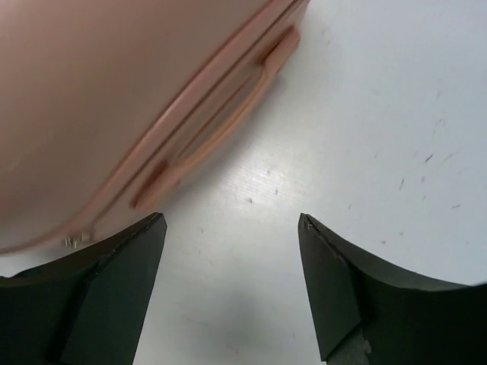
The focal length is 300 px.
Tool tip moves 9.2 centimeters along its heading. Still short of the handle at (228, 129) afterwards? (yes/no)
yes
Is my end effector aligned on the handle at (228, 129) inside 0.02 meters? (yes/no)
no
